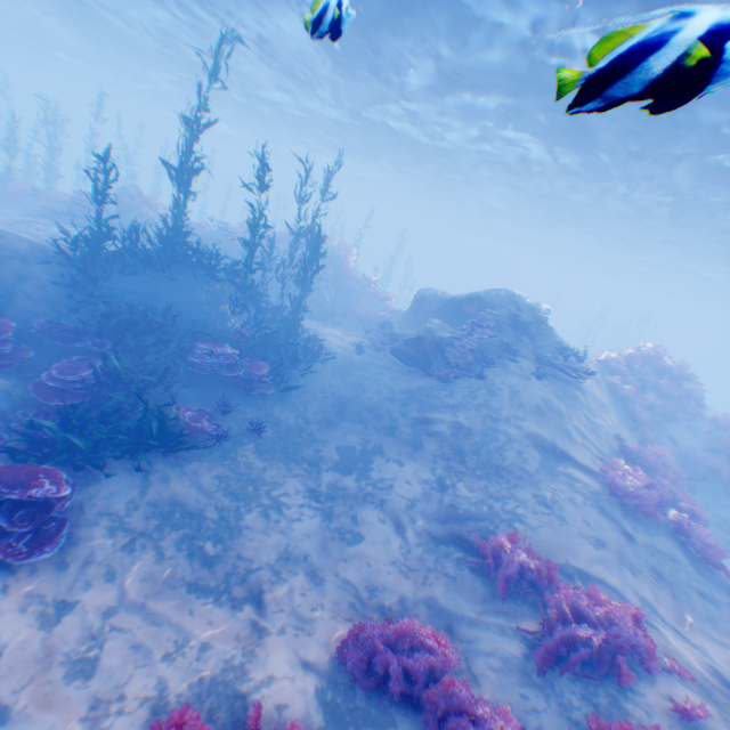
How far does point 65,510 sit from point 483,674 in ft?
24.0

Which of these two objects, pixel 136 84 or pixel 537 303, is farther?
pixel 136 84

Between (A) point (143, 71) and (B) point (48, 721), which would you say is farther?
(A) point (143, 71)

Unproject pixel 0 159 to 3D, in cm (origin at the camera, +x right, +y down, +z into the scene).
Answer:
(-5376, -3037, 5384)

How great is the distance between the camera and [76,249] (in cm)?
1013

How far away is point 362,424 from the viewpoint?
10727 mm

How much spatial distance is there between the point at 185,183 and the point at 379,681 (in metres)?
13.0

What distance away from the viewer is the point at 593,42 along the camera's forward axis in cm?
1164

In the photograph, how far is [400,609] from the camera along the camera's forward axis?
6465 millimetres

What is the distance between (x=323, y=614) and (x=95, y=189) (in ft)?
38.0

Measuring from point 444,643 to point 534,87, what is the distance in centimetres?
1922

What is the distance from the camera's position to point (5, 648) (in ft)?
15.6

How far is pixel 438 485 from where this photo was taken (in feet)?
30.0

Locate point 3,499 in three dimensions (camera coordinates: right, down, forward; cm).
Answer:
(-530, 197, 536)

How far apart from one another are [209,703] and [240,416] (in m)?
5.97

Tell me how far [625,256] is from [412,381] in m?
39.4

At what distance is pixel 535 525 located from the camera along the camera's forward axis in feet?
27.3

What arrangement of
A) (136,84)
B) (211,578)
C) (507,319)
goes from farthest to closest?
1. (136,84)
2. (507,319)
3. (211,578)

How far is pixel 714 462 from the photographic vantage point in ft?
47.8

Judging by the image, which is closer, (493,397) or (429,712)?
(429,712)

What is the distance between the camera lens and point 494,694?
5234 mm

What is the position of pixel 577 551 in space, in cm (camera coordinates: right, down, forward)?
(462, 405, 793)

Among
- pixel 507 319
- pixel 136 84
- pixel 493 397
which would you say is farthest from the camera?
pixel 136 84
